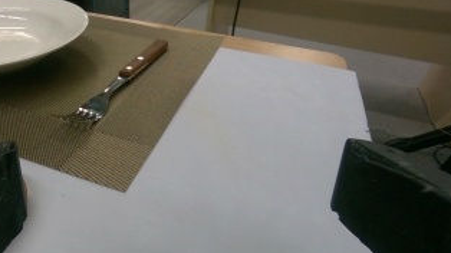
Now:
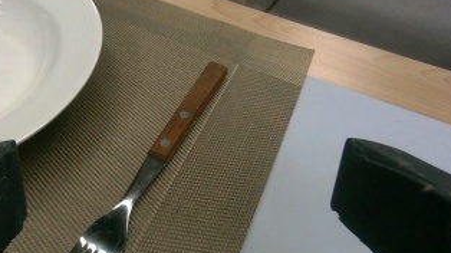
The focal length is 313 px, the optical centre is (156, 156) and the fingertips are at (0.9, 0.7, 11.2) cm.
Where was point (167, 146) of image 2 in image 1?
[130, 69]
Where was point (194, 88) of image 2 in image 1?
[147, 48]
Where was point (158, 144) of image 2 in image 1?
[125, 68]
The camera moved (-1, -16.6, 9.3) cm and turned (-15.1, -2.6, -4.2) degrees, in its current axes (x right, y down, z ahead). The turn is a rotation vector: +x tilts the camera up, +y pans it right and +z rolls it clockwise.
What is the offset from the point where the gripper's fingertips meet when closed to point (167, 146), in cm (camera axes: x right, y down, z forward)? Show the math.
In image 1: (130, 69)
Lens distortion: small
Corrected for the turn = (130, 69) rotated by (15.1, 2.6, 4.2) degrees = (153, -30)
Parallax in y = -30 − 146 = -176 px
Pixels from centre = -30 − 156 = -186 px
Depth = (focal length × move down − pixels from centre × move ahead) ÷ parallax = (313 × (-16.6) − (-186) × 9.3) ÷ (-176) = (-5195.8 − (-1729.8)) ÷ (-176) = -3466 ÷ (-176) = 19.7 cm
Right of the camera = (x − centre x) × depth ÷ focal length = (167 − 156) × 19.7 ÷ 313 = 0.7 cm
Down from the camera = (y − centre y) × depth ÷ focal length = (146 − 156) × 19.7 ÷ 313 = -0.6 cm
From the fingertips = (right, down, depth) − fingertips = (0.7, -0.6, 19.7) − (0.9, 0.7, 11.2) = (-0.2, -1.3, 8.5) cm
Between the fingers? no
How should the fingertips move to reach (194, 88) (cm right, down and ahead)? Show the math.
In image 1: (147, 48)
Lens distortion: small
Corrected for the turn = (147, 48) rotated by (15.1, 2.6, 4.2) degrees = (173, -56)
Parallax in y = -56 − 88 = -144 px
Pixels from centre = -56 − 156 = -212 px
Depth = (focal length × move down − pixels from centre × move ahead) ÷ parallax = (313 × (-16.6) − (-212) × 9.3) ÷ (-144) = (-5195.8 − (-1971.6)) ÷ (-144) = -3224.2 ÷ (-144) = 22.4 cm
Right of the camera = (x − centre x) × depth ÷ focal length = (194 − 156) × 22.4 ÷ 313 = 2.7 cm
Down from the camera = (y − centre y) × depth ÷ focal length = (88 − 156) × 22.4 ÷ 313 = -4.9 cm
From the fingertips = (right, down, depth) − fingertips = (2.7, -4.9, 22.4) − (0.9, 0.7, 11.2) = (1.8, -5.6, 11.2) cm
Between the fingers? no
